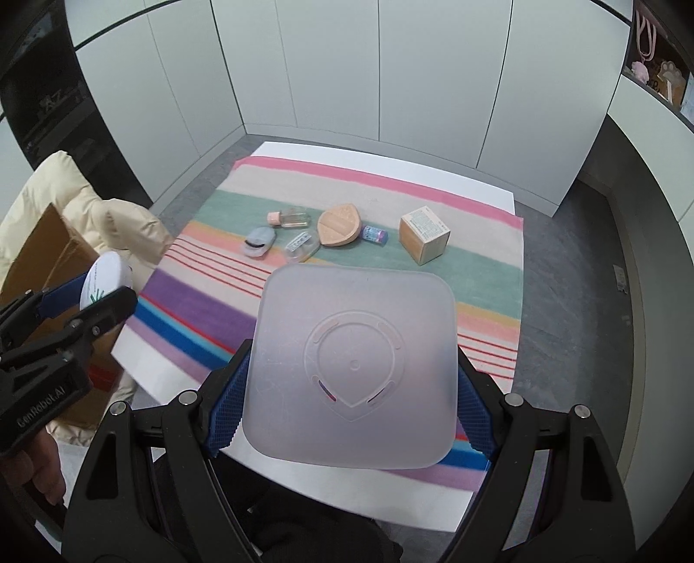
Operator: Grasp planning: width of the peach leaf-shaped case located at 339,226?
A: 0.064 metres
B: 0.037 metres
Robot: A
Operator: What's the distance to the grey eyelash curler case located at 259,242 from the camera position?
A: 0.361 metres
B: 0.666 metres
Robot: A
